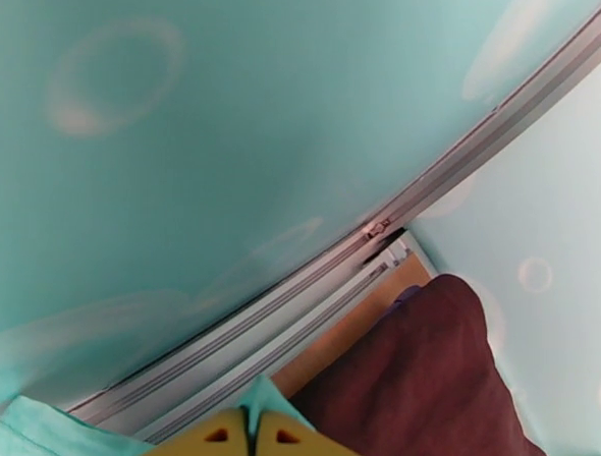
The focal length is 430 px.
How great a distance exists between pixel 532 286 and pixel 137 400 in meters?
0.449

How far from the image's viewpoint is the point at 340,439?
0.314 metres

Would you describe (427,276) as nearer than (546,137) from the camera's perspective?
No

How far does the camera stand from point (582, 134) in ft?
1.157

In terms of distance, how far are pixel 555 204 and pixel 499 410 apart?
0.224m

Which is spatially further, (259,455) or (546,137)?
(546,137)

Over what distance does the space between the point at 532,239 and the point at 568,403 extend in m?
0.254

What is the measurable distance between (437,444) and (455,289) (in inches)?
5.94

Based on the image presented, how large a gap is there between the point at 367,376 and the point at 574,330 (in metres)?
0.293

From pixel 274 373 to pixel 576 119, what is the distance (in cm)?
38.3

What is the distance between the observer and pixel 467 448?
34.4cm

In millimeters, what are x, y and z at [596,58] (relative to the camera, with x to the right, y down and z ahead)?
(276, -149, 289)

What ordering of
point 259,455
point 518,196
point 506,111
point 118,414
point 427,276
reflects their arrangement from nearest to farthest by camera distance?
point 259,455 < point 118,414 < point 506,111 < point 518,196 < point 427,276

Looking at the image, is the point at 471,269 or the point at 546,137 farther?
the point at 471,269

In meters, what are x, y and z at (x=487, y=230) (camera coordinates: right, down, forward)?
(0.225, 0.004, 0.477)

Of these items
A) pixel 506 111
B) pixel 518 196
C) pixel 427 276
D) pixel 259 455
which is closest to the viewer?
pixel 259 455

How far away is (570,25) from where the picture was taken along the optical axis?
241 mm

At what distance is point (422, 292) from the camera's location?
407 mm

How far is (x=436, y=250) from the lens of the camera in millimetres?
538

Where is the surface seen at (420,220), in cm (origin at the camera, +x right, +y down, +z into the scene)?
(15.4, -0.9, 53.7)

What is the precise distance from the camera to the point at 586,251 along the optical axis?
0.393m

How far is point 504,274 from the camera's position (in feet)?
1.575

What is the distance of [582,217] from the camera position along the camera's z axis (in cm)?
38.4
